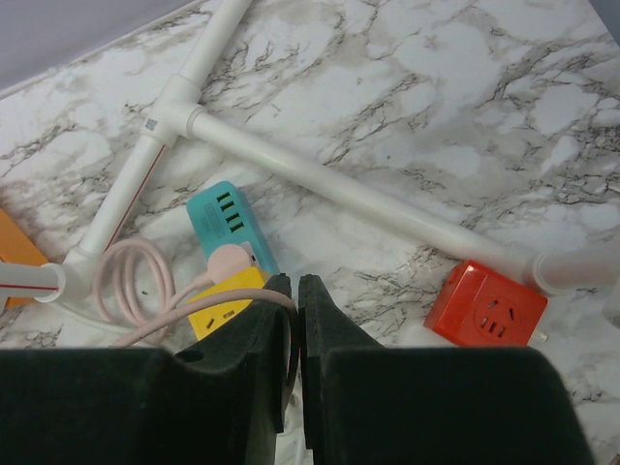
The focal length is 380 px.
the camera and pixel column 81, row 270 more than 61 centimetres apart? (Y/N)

N

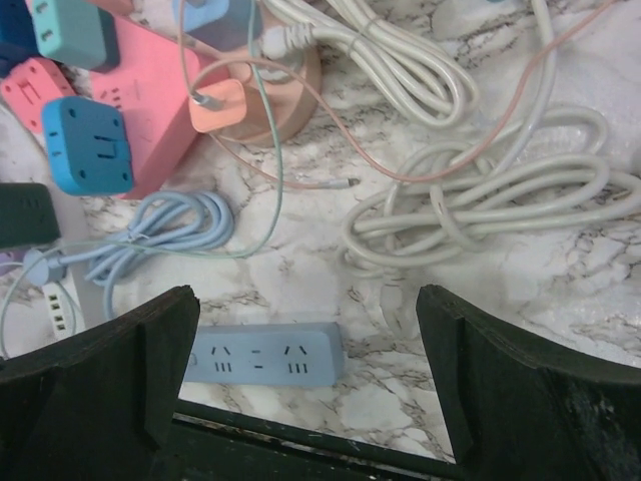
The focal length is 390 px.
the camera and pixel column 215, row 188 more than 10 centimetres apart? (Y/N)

Y

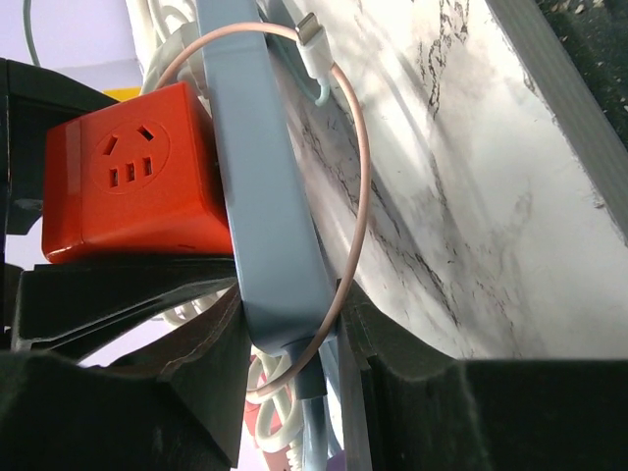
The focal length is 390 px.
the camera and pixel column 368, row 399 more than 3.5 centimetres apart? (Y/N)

Y

